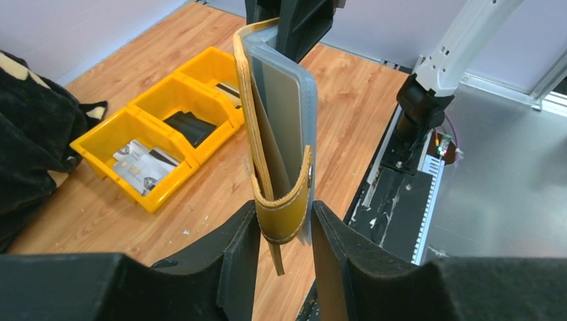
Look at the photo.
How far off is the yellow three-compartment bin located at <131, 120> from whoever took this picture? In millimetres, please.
577 millimetres
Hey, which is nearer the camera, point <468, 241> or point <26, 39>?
Point <468, 241>
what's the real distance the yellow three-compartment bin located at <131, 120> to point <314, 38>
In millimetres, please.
472 millimetres
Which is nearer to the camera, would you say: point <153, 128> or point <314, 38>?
Point <314, 38>
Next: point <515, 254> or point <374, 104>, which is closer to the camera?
Point <515, 254>
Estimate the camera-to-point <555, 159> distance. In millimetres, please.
638 millimetres
